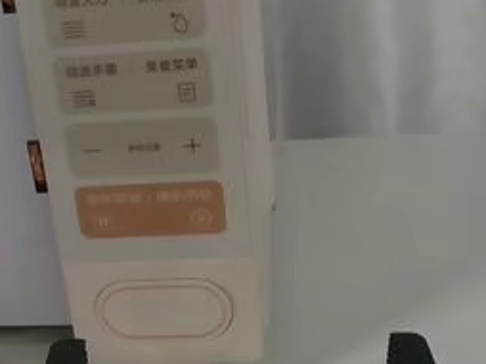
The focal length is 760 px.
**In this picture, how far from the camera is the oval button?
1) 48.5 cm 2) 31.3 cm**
2

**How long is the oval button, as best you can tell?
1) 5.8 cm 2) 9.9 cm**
1

